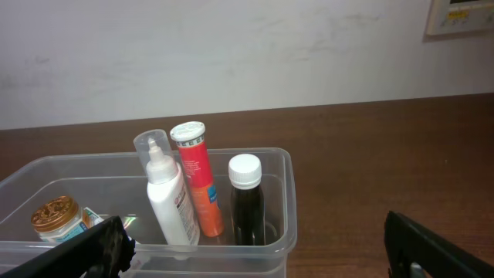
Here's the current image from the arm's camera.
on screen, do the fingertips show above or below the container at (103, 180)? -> Below
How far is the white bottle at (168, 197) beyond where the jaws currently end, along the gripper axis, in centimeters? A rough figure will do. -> 11 centimeters
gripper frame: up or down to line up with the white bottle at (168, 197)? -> Down
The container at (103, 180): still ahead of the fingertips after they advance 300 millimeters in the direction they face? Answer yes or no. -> No
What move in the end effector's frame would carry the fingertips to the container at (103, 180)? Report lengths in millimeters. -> Left by 182 millimeters / down by 111 millimeters / forward by 195 millimeters
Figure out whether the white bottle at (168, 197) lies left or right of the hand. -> Left
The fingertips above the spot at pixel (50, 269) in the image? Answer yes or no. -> Yes
